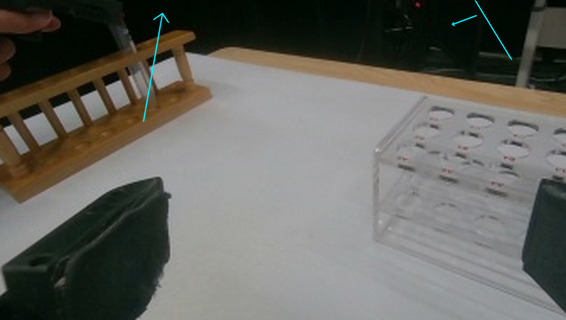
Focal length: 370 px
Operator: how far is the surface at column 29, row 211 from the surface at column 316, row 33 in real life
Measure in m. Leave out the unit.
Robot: 1.43
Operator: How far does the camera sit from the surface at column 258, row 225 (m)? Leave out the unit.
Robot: 0.28
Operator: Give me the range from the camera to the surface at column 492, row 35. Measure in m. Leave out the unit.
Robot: 1.88
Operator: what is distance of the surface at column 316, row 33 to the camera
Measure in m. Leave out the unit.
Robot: 1.59
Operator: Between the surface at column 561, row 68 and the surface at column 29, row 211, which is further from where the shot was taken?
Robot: surface at column 561, row 68
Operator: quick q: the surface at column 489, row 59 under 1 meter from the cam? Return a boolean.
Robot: false
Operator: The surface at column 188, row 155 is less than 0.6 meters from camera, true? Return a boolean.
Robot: true
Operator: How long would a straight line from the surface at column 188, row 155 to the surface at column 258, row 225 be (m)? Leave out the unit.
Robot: 0.14
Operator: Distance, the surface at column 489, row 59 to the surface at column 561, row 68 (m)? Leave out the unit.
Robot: 0.36
